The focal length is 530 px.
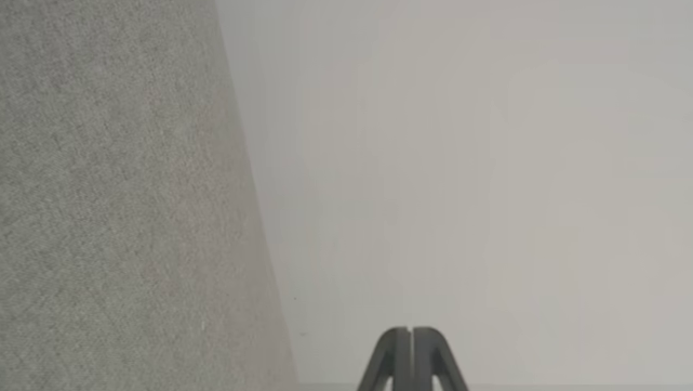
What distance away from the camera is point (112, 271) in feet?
0.735

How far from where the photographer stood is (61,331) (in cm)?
19.4

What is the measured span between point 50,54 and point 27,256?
0.071 metres

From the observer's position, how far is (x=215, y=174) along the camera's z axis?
1.095ft

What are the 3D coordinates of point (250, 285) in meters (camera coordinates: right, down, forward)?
(-0.068, 0.064, 0.385)

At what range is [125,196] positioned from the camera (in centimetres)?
23.7

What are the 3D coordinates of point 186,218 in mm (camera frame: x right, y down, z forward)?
(-83, 12, 290)

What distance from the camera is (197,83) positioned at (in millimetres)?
322

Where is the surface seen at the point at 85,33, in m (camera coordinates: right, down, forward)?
(-0.099, -0.061, 0.222)

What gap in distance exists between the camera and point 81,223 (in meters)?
0.209

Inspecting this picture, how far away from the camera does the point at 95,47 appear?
0.228 m

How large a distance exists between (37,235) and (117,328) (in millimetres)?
55

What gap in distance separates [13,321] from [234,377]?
182 mm

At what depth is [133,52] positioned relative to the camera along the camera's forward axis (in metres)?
0.254

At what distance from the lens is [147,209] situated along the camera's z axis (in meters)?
0.253

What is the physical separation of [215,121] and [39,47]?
148mm
